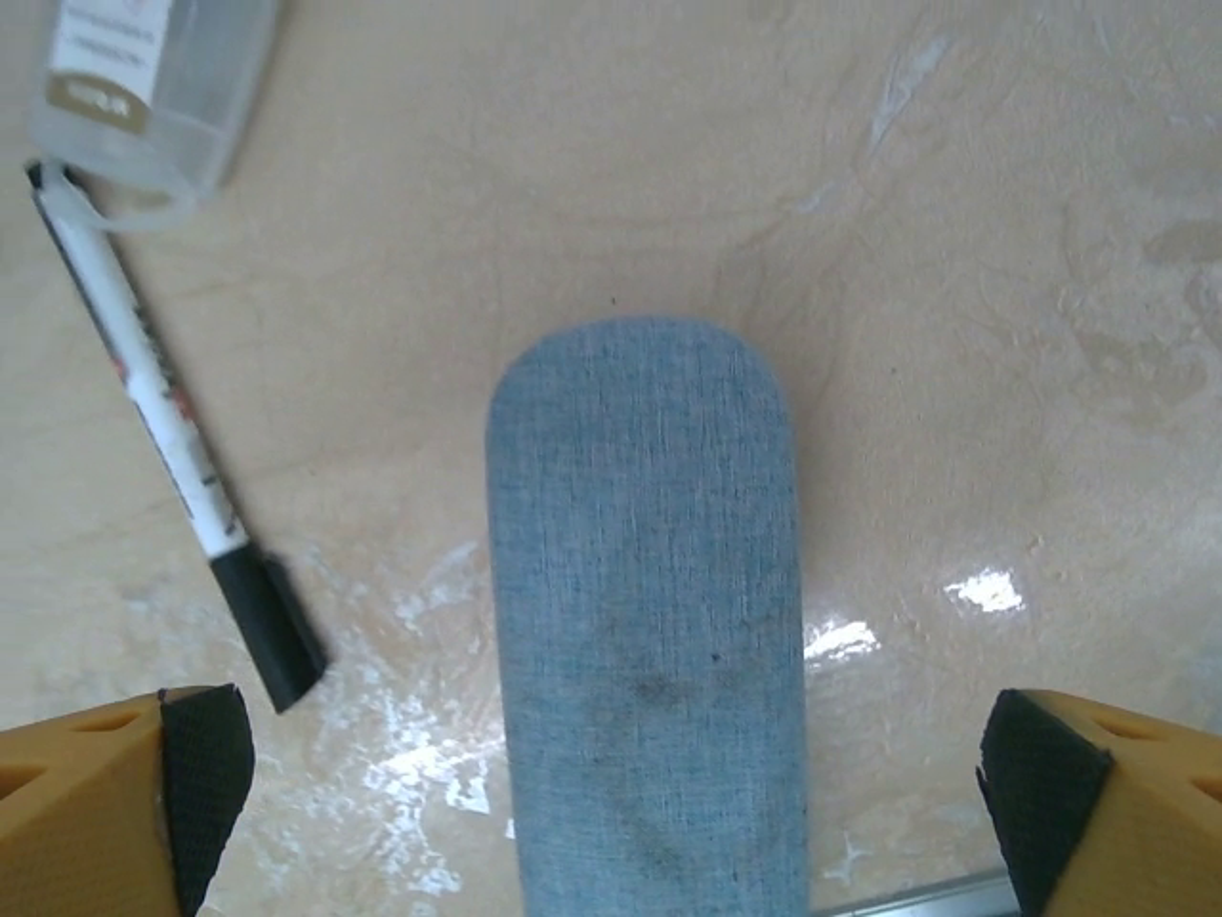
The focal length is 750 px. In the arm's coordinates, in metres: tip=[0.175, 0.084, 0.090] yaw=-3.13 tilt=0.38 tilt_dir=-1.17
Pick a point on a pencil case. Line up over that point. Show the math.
Pencil case: at (646, 574)
Spot straight below the gripper: (651, 608)
Error right in the image ≈ -0.001 m
Error up in the image ≈ 0.006 m
Image right, in the arm's axes = (cos(yaw), sin(yaw)) = (cos(-3.13), sin(-3.13)) = (-1.000, -0.012)
Image up, in the arm's axes = (-sin(yaw), cos(yaw)) = (0.012, -1.000)
Move = error right · image right + error up · image up = -0.001 · (-1.000, -0.012) + 0.006 · (0.012, -1.000) = (0.001, -0.006) m
Target = tip + move = (0.175, 0.084) + (0.001, -0.006) = (0.176, 0.078) m
Length of the move = √(0.001² + (-0.006)²) = 0.006 m
Lined up to begin with (within 0.02 m)? 0.006 < 0.02, so yes
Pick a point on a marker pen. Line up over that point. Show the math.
Marker pen: at (163, 440)
Spot straight below the gripper: (651, 608)
Error right in the image ≈ -0.119 m
Error up in the image ≈ 0.027 m
Image right, in the arm's axes = (cos(yaw), sin(yaw)) = (cos(-3.13), sin(-3.13)) = (-1.000, -0.012)
Image up, in the arm's axes = (-sin(yaw), cos(yaw)) = (0.012, -1.000)
Move = error right · image right + error up · image up = -0.119 · (-1.000, -0.012) + 0.027 · (0.012, -1.000) = (0.119, -0.026) m
Target = tip + move = (0.175, 0.084) + (0.119, -0.026) = (0.294, 0.058) m
Length of the move = √(0.119² + (-0.026)²) = 0.122 m
Lined up to begin with (within 0.02 m)? 0.122 ≥ 0.02, so no
